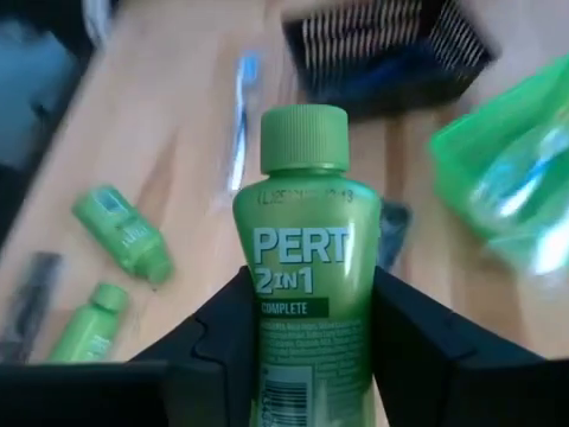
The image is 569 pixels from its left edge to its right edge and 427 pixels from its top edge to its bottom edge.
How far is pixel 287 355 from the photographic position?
0.278 feet

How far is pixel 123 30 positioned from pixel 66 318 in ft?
1.109

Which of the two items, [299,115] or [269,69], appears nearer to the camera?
[299,115]

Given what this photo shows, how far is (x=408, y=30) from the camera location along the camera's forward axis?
0.372m

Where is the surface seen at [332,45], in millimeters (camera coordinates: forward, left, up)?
(367, -45, 159)

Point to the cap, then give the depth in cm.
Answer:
(304,135), 9.1 cm

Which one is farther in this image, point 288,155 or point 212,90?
point 212,90

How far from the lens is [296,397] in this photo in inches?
3.29

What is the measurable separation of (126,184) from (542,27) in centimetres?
42.8

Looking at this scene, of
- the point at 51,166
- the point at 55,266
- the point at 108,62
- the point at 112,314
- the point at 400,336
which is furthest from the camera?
the point at 108,62

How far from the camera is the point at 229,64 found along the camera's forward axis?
0.401 meters

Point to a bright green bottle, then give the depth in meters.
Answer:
[305, 237], 0.087 meters

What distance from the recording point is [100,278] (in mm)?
294

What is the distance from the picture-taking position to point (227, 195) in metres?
0.322

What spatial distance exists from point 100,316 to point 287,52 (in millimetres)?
305

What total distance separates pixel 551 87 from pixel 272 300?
0.326 meters

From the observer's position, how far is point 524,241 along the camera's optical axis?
0.728ft

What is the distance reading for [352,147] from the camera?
0.335 metres

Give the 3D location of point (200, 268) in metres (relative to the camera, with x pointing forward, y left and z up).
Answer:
(0.291, 0.063, -0.042)
